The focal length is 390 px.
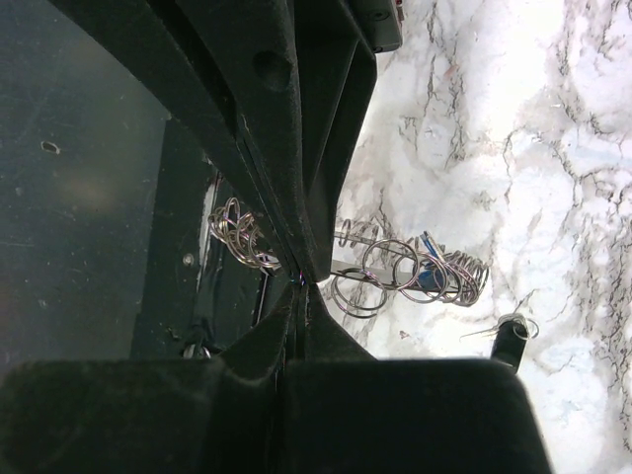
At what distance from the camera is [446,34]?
30.4 cm

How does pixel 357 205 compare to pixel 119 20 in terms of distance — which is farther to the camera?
pixel 357 205

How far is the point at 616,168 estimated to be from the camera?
0.934 ft

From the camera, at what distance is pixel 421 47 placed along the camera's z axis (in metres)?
0.31

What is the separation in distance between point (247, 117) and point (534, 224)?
28.1cm

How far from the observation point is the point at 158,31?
0.245 ft

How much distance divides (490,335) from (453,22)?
0.830 feet

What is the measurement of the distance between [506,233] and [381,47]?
228 mm

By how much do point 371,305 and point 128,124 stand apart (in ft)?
0.96

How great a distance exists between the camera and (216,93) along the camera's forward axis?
0.09 metres

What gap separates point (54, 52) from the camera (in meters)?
0.39

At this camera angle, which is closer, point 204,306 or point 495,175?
point 495,175

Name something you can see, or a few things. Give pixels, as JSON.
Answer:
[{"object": "keyring", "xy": [391, 269]}]

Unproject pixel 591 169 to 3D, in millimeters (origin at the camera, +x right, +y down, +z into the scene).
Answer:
(205, -53, 289)

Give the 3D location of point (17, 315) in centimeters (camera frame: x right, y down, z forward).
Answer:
(-34.5, 8.7, 43.9)

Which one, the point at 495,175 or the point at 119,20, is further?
the point at 495,175

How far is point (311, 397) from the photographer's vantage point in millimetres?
32

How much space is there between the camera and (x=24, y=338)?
1.440ft
